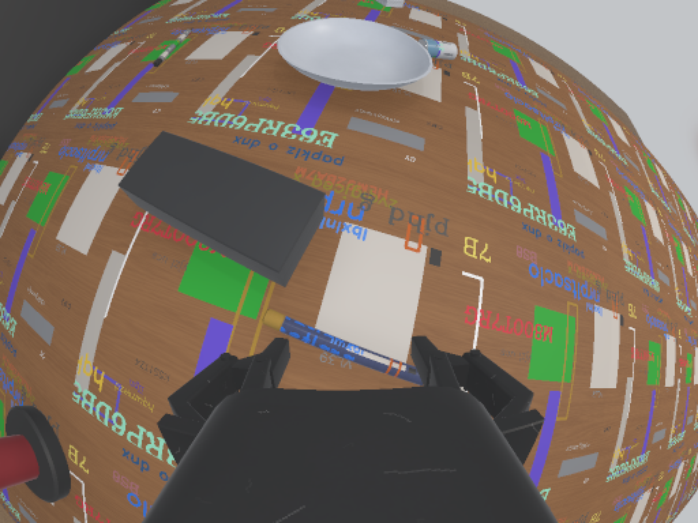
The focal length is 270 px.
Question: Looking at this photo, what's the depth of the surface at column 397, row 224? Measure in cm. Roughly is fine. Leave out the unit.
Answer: 19

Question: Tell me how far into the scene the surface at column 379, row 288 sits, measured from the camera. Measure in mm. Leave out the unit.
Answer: 173

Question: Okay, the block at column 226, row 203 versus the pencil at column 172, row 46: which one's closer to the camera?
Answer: block

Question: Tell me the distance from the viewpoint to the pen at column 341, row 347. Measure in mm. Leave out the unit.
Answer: 148

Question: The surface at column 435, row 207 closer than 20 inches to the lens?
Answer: Yep.

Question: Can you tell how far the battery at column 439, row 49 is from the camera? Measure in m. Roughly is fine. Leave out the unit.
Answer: 0.26

